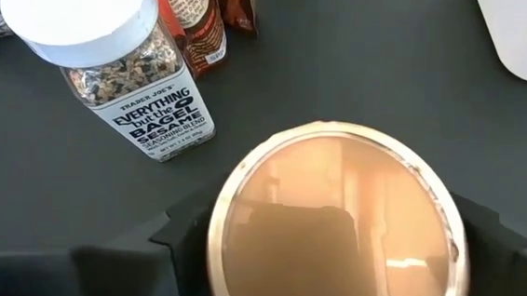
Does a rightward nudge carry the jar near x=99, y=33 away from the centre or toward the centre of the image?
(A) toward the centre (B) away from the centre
A
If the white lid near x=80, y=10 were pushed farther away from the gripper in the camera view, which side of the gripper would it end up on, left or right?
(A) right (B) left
B
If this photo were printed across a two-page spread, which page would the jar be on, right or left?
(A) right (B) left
B
